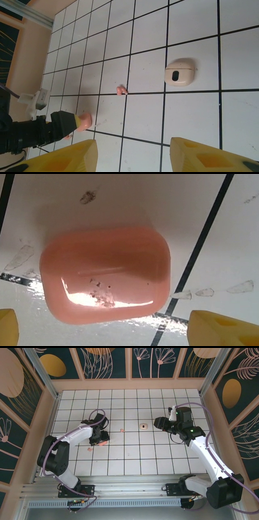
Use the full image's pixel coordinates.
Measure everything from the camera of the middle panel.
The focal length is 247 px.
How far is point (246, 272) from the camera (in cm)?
13.5
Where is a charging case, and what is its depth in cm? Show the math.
Location: (105, 274)
Opposite edges: (42, 281), (170, 269)
Apparent size = √((170 - 42)² + (281 - 269)²) = 129 px
Real size ≈ 5.9 cm
Distance = focal length × real size / apparent size = 247 × 5.9 / 129 = 11.3 cm
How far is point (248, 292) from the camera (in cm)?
13.8
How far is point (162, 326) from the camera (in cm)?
14.0
